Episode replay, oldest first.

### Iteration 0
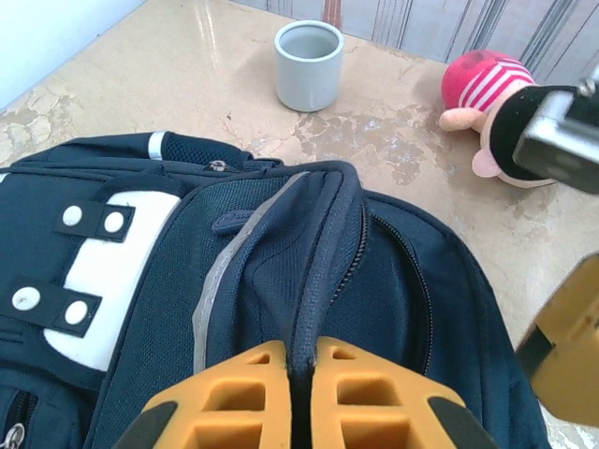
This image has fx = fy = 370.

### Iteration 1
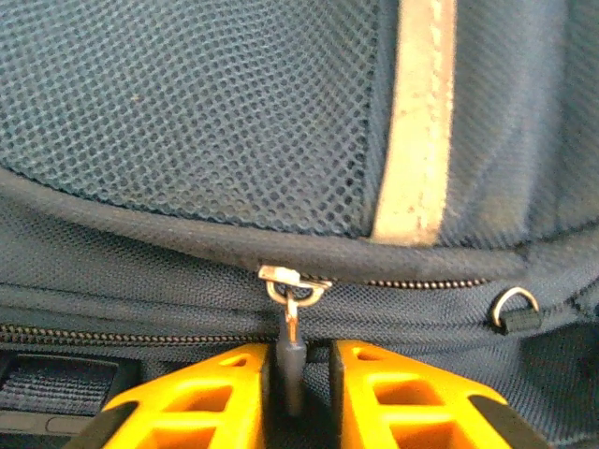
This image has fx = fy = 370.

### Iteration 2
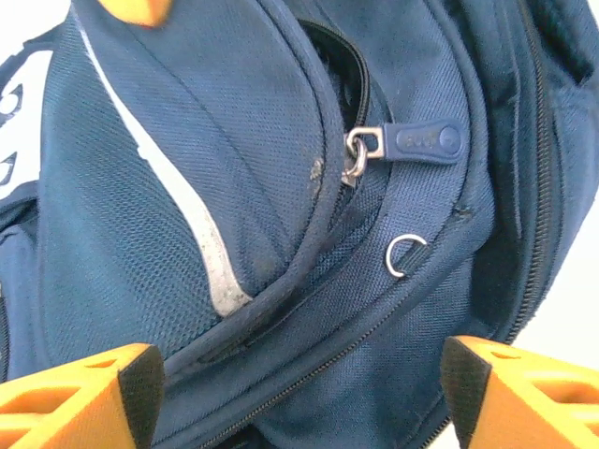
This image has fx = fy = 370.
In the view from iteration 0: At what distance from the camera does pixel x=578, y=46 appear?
Approx. 46.1 cm.
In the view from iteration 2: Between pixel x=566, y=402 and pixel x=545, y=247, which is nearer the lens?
Pixel x=566, y=402.
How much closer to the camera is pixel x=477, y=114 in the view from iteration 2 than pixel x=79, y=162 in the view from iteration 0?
16.4 cm.
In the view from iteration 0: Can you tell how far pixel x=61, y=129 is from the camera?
Approx. 42.2 cm.
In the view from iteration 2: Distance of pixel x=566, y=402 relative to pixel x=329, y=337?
Approx. 6.2 cm.
